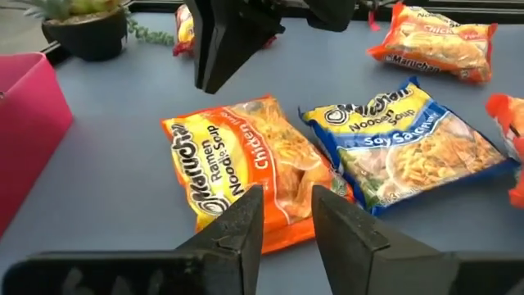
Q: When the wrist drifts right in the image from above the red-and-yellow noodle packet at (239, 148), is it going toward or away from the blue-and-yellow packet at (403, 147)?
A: toward
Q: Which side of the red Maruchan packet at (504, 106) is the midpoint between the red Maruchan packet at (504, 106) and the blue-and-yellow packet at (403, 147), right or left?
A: left
